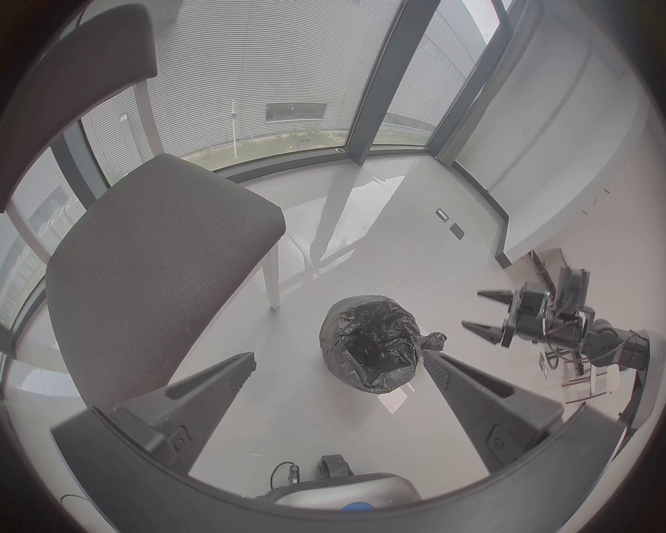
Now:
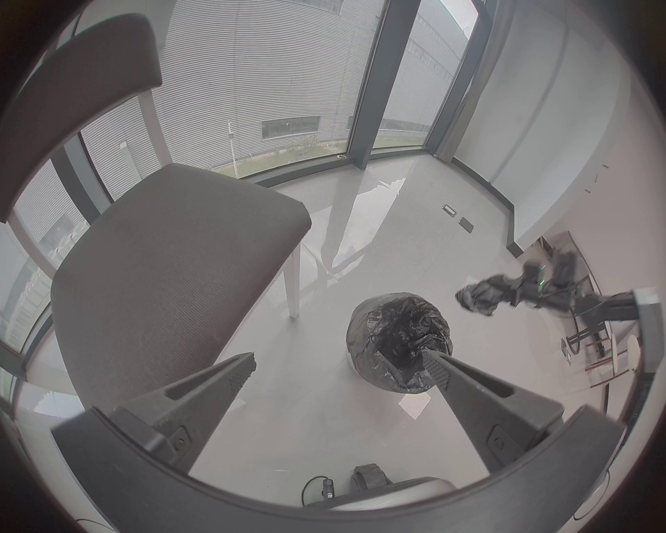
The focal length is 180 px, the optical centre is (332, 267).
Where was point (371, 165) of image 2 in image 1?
[369, 161]
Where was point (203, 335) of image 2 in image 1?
[178, 329]
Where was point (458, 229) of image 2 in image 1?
[448, 234]
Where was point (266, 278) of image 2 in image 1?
[237, 281]
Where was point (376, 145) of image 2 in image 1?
[377, 141]
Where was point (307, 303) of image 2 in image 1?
[288, 295]
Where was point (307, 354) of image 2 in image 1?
[284, 344]
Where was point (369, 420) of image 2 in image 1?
[338, 412]
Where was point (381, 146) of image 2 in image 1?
[382, 142]
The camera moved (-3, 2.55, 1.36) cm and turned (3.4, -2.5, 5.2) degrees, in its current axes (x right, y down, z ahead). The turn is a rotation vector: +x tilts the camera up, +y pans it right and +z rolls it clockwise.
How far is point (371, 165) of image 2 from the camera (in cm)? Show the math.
Match in image 1: (369, 161)
Lens distortion: too large to triangulate
Depth ≈ 131.7 cm
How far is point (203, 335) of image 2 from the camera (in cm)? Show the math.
Match in image 1: (178, 329)
Lens distortion: too large to triangulate
Depth ≈ 13.0 cm
